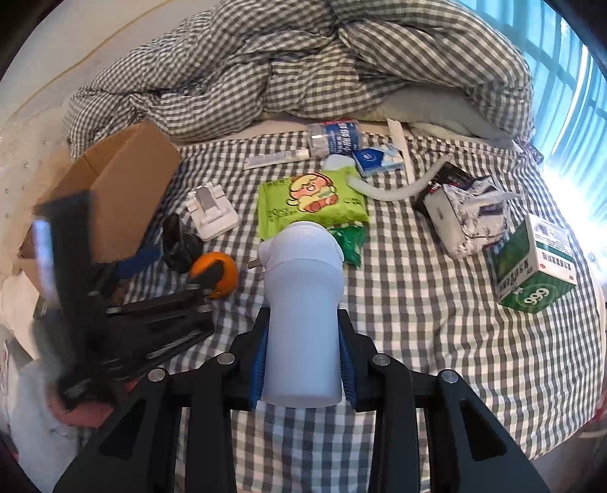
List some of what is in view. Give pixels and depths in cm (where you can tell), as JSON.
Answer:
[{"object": "patterned pouch", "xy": [470, 216], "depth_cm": 21.0}, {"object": "white plastic bottle", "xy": [304, 311], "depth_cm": 9.7}, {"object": "lime snack bag", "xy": [309, 201], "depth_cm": 28.4}, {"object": "rumpled duvet", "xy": [304, 65], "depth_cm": 35.4}, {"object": "white charger", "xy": [213, 212], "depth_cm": 31.1}, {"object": "green-white carton", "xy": [535, 262]}]

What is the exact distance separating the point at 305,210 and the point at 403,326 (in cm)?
17.4

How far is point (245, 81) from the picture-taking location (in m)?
0.36

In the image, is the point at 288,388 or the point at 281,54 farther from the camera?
the point at 281,54

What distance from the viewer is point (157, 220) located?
1.141 feet

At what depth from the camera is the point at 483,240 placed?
21.2 centimetres

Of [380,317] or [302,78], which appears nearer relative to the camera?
[380,317]

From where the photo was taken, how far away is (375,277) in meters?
0.26

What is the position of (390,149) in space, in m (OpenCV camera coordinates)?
(0.140, -0.171, 0.335)

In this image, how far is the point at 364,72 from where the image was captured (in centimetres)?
33.0

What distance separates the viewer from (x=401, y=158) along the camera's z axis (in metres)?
0.32

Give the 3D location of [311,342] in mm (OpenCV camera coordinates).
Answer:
(3, 35, 88)

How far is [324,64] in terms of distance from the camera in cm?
33.0

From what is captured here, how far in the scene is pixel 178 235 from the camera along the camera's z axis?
10.41 inches

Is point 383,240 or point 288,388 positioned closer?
point 288,388

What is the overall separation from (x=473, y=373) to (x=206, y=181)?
47.8 cm

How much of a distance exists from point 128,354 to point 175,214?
23.2 centimetres

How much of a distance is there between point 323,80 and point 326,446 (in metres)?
0.53
